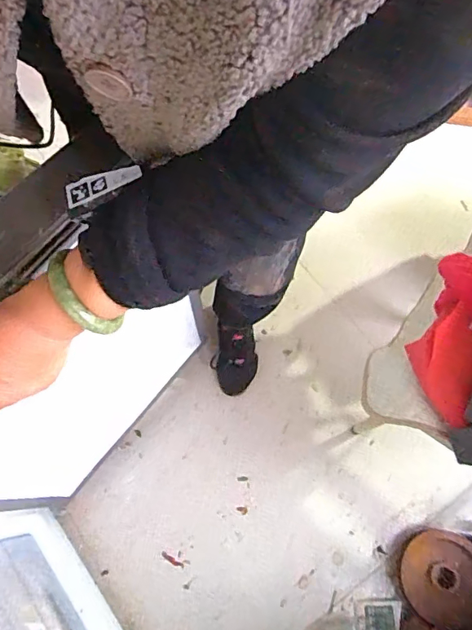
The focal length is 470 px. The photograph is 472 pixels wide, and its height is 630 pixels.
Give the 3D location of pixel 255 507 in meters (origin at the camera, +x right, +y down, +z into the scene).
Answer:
(0.041, 0.410, 1.013)

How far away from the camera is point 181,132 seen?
0.26 meters

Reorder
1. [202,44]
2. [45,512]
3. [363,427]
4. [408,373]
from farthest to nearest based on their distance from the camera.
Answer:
[363,427] → [45,512] → [408,373] → [202,44]

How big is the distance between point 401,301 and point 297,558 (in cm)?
65.6

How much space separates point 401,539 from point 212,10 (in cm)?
105.6

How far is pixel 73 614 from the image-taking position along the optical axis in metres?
0.84

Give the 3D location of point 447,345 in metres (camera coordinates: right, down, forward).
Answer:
(0.301, 0.044, 0.681)

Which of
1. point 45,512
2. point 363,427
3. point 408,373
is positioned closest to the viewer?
point 408,373

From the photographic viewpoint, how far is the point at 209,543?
992 mm

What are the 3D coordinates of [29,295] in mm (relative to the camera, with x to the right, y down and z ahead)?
(-153, -15, 345)

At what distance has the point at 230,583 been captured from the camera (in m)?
0.97

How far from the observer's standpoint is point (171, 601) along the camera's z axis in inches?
37.39

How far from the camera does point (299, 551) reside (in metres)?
0.99

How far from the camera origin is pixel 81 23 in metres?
0.20

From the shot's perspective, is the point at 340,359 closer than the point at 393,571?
No

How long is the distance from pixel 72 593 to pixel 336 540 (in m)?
0.53

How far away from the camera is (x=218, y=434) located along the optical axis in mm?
1067

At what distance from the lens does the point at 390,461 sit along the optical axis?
3.425ft

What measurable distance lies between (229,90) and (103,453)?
863 millimetres

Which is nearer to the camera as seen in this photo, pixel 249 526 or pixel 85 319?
pixel 85 319

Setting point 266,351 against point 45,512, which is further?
point 266,351

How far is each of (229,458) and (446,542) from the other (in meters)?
0.47

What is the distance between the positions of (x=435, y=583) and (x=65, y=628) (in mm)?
695
